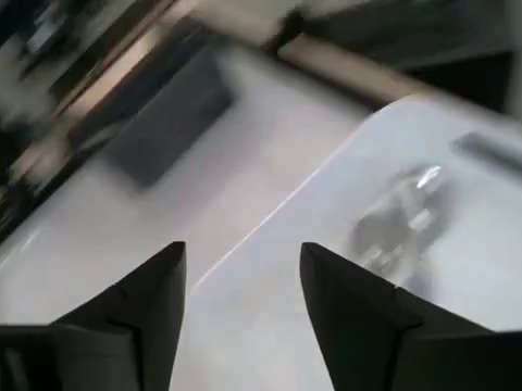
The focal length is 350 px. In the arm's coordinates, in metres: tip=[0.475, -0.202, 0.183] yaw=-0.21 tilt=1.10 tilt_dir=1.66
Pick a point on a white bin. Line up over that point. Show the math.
White bin: at (469, 197)
Spot straight below the gripper: (360, 368)
Error right in the picture ≈ 0.100 m
Error up in the picture ≈ 0.100 m
Picture right, in the arm's axes = (cos(yaw), sin(yaw)) = (cos(-0.21), sin(-0.21)) = (0.978, -0.208)
Picture up, in the arm's axes = (-sin(yaw), cos(yaw)) = (0.208, 0.978)
Move = error right × picture right + error up × picture up = 0.100 × (0.978, -0.208) + 0.100 × (0.208, 0.978) = (0.119, 0.077) m
New position = tip + move = (0.475, -0.202) + (0.119, 0.077) = (0.594, -0.125) m
Length of the move = √(0.119² + 0.077²) = 0.142 m
Lined up before the move (within 0.02 m)? 0.142 ≥ 0.02, so no
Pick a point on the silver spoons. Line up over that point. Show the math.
Silver spoons: at (399, 226)
Spot straight below the gripper: (360, 368)
Error right in the picture ≈ 0.051 m
Error up in the picture ≈ 0.092 m
Picture right, in the arm's axes = (cos(yaw), sin(yaw)) = (cos(-0.21), sin(-0.21)) = (0.978, -0.208)
Picture up, in the arm's axes = (-sin(yaw), cos(yaw)) = (0.208, 0.978)
Move = error right × picture right + error up × picture up = 0.051 × (0.978, -0.208) + 0.092 × (0.208, 0.978) = (0.069, 0.079) m
New position = tip + move = (0.475, -0.202) + (0.069, 0.079) = (0.544, -0.123) m
Length of the move = √(0.069² + 0.079²) = 0.105 m
Lined up before the move (within 0.02 m)? 0.105 ≥ 0.02, so no
